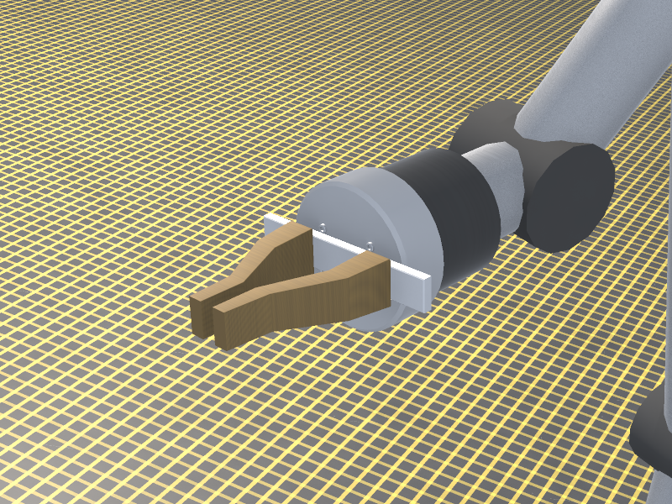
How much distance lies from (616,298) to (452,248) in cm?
76.0

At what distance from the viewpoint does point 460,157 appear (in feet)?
2.353

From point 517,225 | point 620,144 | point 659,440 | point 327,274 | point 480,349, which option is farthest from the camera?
point 620,144

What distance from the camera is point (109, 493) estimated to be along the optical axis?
1.016 metres

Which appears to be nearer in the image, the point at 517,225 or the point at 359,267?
the point at 359,267

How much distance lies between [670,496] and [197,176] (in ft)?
2.607

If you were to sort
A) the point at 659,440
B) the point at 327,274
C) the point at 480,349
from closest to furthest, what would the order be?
the point at 327,274 → the point at 659,440 → the point at 480,349

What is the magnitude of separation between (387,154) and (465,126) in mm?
919

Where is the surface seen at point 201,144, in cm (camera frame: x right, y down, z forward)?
(-16.8, -13.5, 166.3)

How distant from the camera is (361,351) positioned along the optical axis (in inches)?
49.23

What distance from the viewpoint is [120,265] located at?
134.9 centimetres

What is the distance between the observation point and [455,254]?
693 millimetres

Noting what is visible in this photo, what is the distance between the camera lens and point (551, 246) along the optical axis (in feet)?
2.519

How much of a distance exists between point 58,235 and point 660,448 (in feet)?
2.346

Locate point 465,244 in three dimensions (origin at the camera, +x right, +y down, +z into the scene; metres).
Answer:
(0.068, -0.004, 0.697)

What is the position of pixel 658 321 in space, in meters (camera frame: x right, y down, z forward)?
(0.333, 0.072, 1.374)

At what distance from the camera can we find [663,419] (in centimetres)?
92.4

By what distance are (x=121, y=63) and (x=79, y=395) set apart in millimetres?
867

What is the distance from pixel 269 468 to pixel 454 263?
42.5 centimetres

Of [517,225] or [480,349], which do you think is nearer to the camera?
[517,225]

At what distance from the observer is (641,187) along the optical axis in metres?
1.700

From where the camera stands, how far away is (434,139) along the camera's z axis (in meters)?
1.772

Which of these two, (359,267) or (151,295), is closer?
(359,267)
